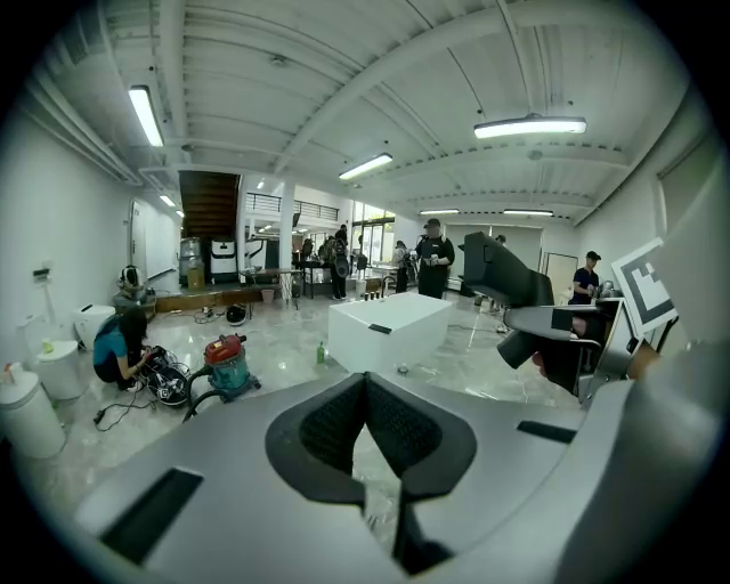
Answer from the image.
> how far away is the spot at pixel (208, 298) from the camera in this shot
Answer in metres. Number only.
2.518
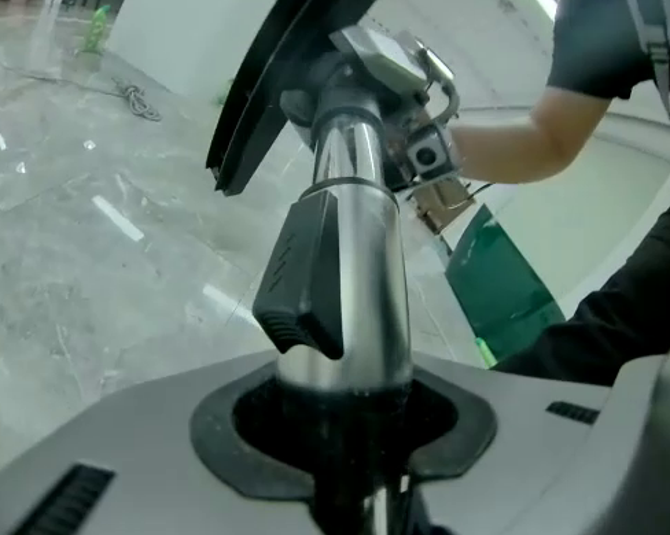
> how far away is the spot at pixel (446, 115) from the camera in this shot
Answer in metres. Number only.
0.141
